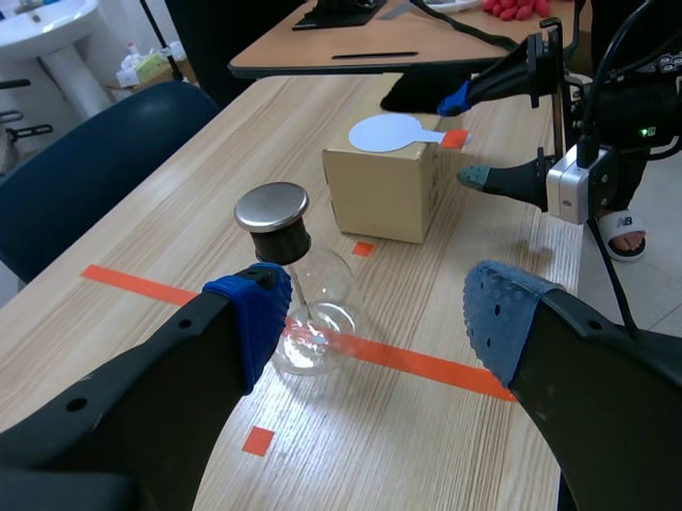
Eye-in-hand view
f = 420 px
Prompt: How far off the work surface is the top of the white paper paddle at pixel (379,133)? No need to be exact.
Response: It reaches 4 in.

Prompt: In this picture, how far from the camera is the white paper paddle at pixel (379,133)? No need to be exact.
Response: 16 in from the camera.

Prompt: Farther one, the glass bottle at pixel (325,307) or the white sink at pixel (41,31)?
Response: The white sink.

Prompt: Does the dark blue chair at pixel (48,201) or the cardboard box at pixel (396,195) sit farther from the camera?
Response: It would be the dark blue chair.

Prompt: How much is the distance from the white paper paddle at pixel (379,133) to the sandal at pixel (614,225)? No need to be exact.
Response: It comes to 47 in.

